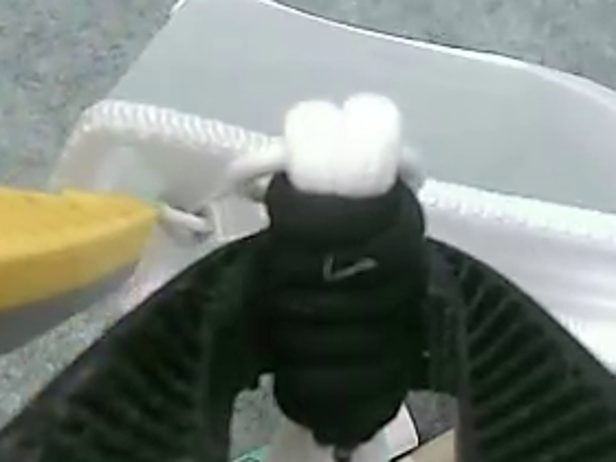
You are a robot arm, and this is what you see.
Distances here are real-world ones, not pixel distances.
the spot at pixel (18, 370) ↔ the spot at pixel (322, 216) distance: 22.6 cm
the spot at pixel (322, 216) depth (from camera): 11.3 cm
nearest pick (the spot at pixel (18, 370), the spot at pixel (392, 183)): The spot at pixel (392, 183)
